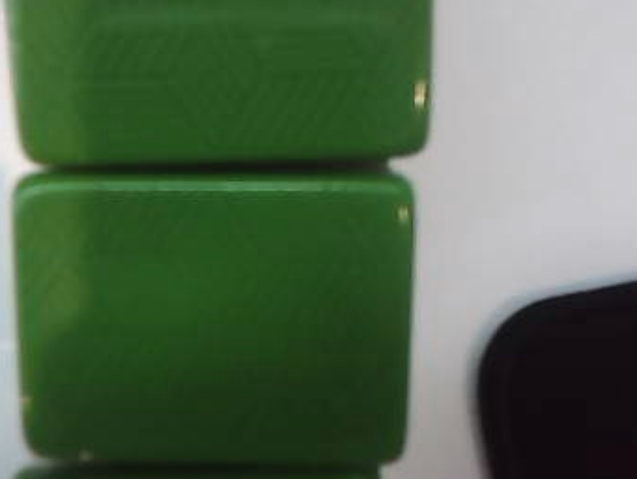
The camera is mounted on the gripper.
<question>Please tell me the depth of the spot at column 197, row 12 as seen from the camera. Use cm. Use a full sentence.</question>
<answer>In this image, the depth of the spot at column 197, row 12 is roughly 8.7 centimeters.</answer>
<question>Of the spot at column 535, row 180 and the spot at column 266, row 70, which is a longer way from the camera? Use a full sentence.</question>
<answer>Between the spot at column 535, row 180 and the spot at column 266, row 70, the one lying at greater depth is the spot at column 535, row 180.</answer>
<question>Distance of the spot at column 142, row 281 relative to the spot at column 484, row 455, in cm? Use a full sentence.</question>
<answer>The vector from the spot at column 484, row 455 to the spot at column 142, row 281 has a length of 7.6 centimeters.</answer>
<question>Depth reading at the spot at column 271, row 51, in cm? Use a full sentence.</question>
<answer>From the lens, the spot at column 271, row 51 is about 8.8 centimeters away.</answer>
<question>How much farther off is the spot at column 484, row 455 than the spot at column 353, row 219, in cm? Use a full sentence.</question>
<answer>From the camera, the spot at column 484, row 455 is more distant than the spot at column 353, row 219 by 5.1 centimeters.</answer>
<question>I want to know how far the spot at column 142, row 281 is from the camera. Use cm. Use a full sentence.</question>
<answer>The distance between the lens and the spot at column 142, row 281 is 9.1 centimeters.</answer>
